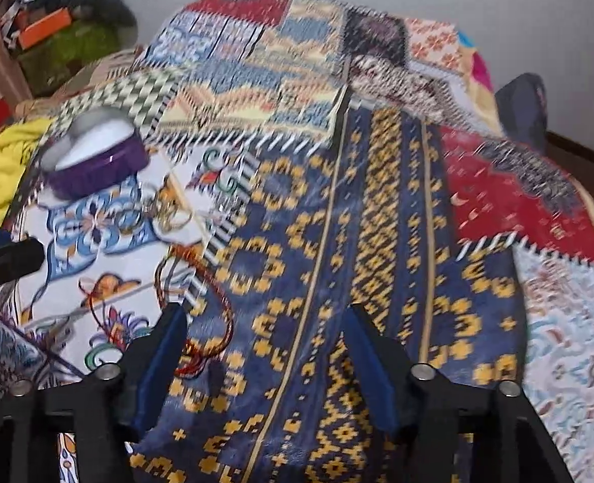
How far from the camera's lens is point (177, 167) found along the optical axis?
24.1cm

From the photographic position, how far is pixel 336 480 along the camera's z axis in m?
0.107

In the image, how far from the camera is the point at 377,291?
0.573ft

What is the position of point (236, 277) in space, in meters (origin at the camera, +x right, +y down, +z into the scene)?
(-0.035, 0.021, 0.181)

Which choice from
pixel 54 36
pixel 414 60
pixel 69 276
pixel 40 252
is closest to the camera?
pixel 40 252

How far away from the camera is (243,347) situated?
157 mm

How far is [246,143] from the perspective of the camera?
0.234 metres

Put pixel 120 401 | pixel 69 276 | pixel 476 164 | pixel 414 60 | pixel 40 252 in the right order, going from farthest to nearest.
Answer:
pixel 414 60 → pixel 476 164 → pixel 69 276 → pixel 40 252 → pixel 120 401

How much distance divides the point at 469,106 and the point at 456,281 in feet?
1.649

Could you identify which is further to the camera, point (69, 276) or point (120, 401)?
point (69, 276)

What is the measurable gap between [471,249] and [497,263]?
0.073 ft

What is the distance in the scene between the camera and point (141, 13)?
3.923 ft

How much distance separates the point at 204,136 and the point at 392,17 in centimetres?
63.3

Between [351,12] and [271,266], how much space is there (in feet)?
2.235

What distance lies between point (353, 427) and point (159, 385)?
91 millimetres

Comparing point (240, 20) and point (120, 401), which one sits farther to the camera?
point (240, 20)

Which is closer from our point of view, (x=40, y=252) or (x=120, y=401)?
(x=120, y=401)

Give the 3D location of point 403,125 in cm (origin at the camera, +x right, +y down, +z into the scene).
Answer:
(8.9, -9.4, 23.7)

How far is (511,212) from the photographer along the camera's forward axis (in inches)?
6.56

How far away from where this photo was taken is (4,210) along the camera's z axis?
33.0 centimetres

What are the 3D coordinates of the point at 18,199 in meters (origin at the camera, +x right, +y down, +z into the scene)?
(-0.296, -0.044, 0.236)

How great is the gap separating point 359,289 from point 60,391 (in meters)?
0.158

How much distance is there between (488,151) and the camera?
21.9 centimetres
